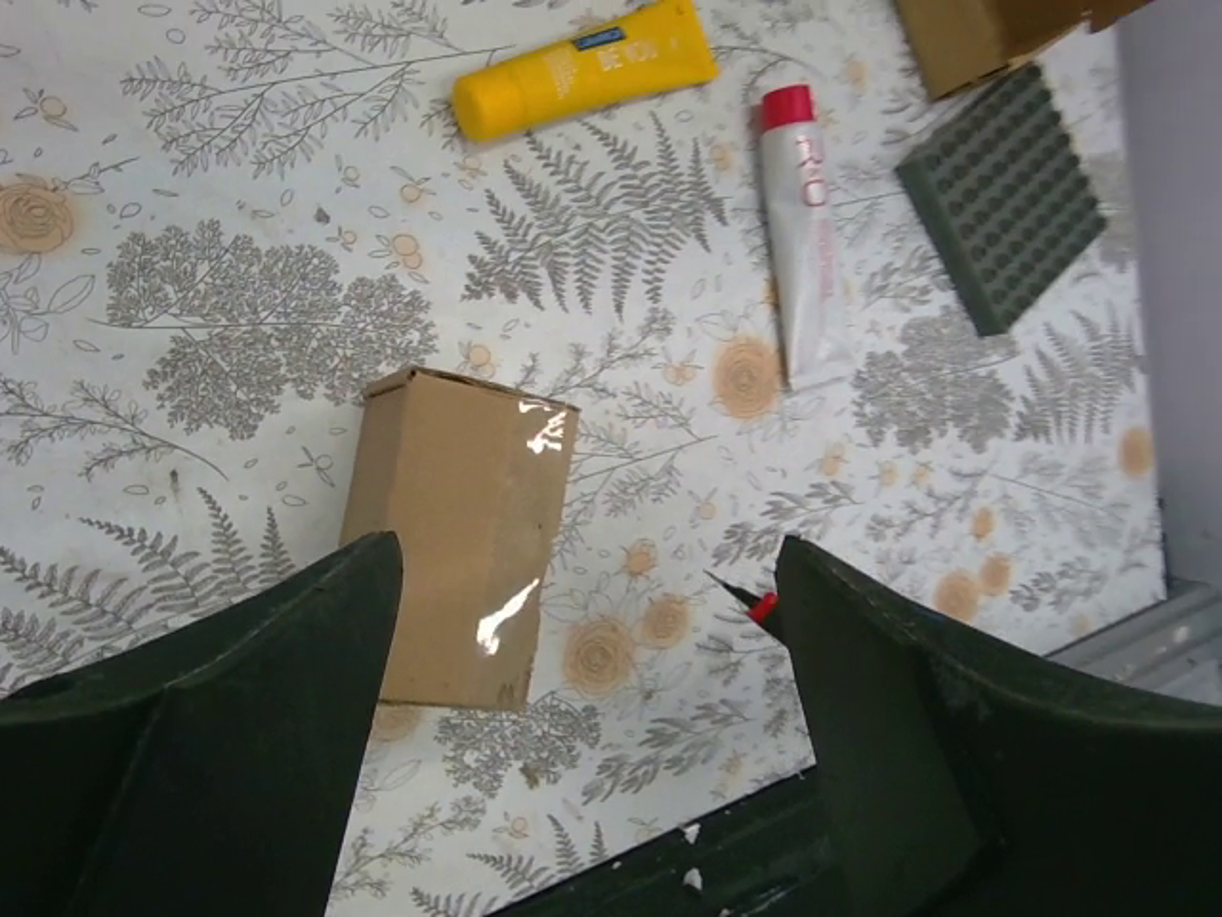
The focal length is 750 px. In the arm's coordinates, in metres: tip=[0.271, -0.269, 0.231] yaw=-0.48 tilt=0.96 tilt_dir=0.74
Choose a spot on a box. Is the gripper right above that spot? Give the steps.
Box: pixel (464, 459)
Spot straight below the gripper: (447, 519)
Offset right in the image ≈ 0.005 m
Offset up in the image ≈ 0.020 m
Image right, in the arm's axes = (cos(yaw), sin(yaw)) = (cos(-0.48), sin(-0.48)) = (0.887, -0.462)
Image up, in the arm's axes = (-sin(yaw), cos(yaw)) = (0.462, 0.887)
Move = offset right × image right + offset up × image up = 0.005 × (0.887, -0.462) + 0.020 × (0.462, 0.887) = (0.014, 0.015) m
New position = tip + move = (0.271, -0.269) + (0.014, 0.015) = (0.285, -0.254) m
Length of the move = √(0.014² + 0.015²) = 0.021 m
Lined up (within 0.02 m)? 0.021 ≥ 0.02, so no
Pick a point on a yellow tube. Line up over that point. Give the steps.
Yellow tube: pixel (646, 52)
Spot straight below the gripper: (447, 519)
Offset right in the image ≈ 0.118 m
Offset up in the image ≈ 0.222 m
Image right, in the arm's axes = (cos(yaw), sin(yaw)) = (cos(-0.48), sin(-0.48)) = (0.887, -0.462)
Image up, in the arm's axes = (-sin(yaw), cos(yaw)) = (0.462, 0.887)
Move = offset right × image right + offset up × image up = 0.118 × (0.887, -0.462) + 0.222 × (0.462, 0.887) = (0.207, 0.142) m
New position = tip + move = (0.271, -0.269) + (0.207, 0.142) = (0.478, -0.127) m
Length of the move = √(0.207² + 0.142²) = 0.251 m
Already lined up (within 0.02 m)? 0.251 ≥ 0.02, so no
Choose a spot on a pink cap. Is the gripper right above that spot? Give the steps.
Pink cap: pixel (787, 106)
Spot straight below the gripper: (447, 519)
Offset right in the image ≈ 0.198 m
Offset up in the image ≈ 0.208 m
Image right, in the arm's axes = (cos(yaw), sin(yaw)) = (cos(-0.48), sin(-0.48)) = (0.887, -0.462)
Image up, in the arm's axes = (-sin(yaw), cos(yaw)) = (0.462, 0.887)
Move = offset right × image right + offset up × image up = 0.198 × (0.887, -0.462) + 0.208 × (0.462, 0.887) = (0.272, 0.093) m
New position = tip + move = (0.271, -0.269) + (0.272, 0.093) = (0.543, -0.176) m
Length of the move = √(0.272² + 0.093²) = 0.287 m
Lined up (within 0.02 m)? 0.287 ≥ 0.02, so no
